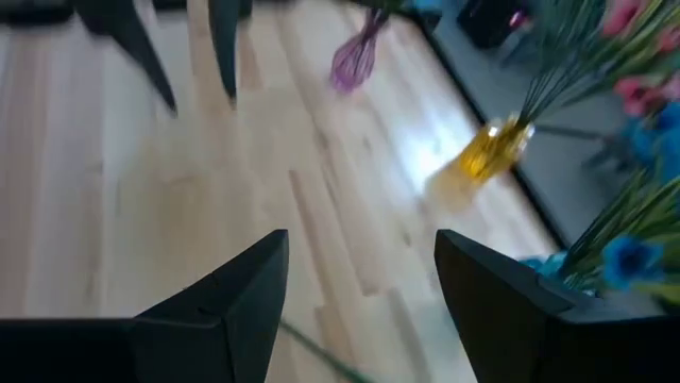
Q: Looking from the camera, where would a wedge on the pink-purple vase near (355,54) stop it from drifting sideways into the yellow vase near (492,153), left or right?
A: right
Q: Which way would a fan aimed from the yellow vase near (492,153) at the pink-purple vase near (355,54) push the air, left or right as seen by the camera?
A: left
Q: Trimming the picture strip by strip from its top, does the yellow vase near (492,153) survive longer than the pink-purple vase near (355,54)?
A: yes
